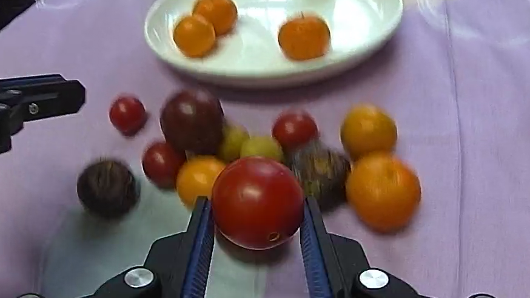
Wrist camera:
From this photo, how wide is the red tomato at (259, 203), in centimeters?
I'd say 2.9 centimeters.
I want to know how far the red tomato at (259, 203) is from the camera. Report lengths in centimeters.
Looks like 11.0 centimeters.
